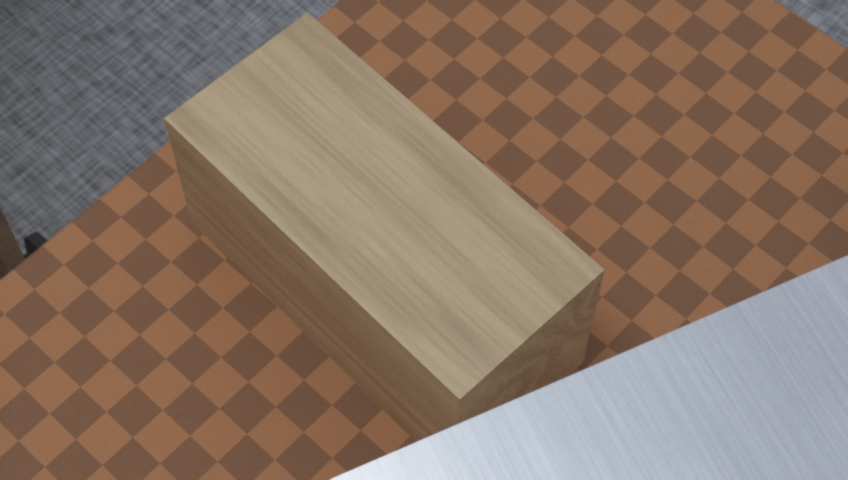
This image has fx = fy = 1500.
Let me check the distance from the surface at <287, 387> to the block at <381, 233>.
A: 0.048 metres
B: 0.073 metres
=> B
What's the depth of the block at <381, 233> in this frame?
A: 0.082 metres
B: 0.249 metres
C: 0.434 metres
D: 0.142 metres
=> C
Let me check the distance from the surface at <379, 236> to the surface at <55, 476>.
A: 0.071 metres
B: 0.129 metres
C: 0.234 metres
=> B
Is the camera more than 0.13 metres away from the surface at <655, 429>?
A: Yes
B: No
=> A
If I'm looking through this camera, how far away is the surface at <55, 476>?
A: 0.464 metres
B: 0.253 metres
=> A
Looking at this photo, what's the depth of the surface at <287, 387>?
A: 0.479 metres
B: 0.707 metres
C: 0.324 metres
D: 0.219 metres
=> A
